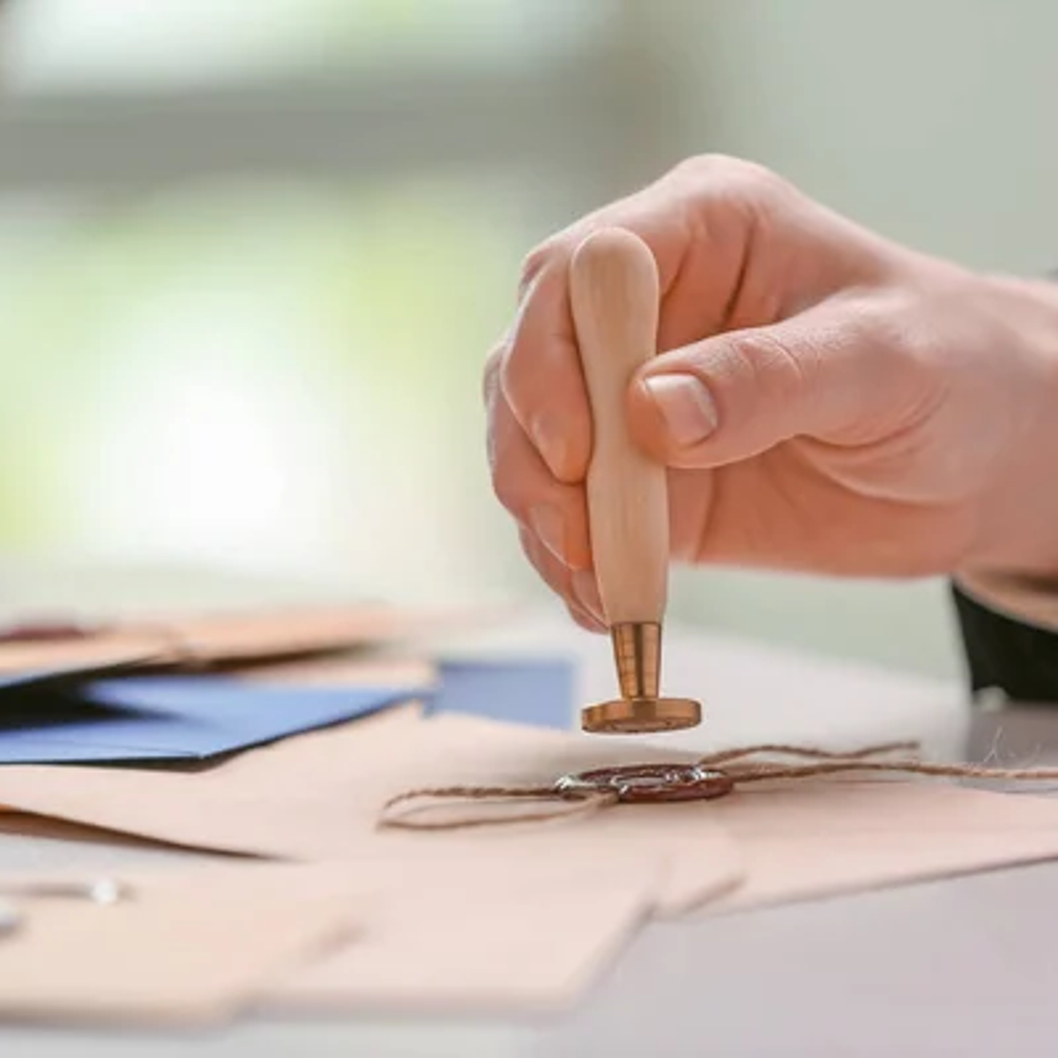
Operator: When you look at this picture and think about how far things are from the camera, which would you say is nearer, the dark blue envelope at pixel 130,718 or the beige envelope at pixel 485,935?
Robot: the beige envelope
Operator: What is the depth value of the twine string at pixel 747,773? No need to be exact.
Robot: about 63 cm
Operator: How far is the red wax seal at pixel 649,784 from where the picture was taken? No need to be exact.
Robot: about 61 cm
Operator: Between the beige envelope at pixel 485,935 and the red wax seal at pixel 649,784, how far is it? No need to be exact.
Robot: about 11 cm
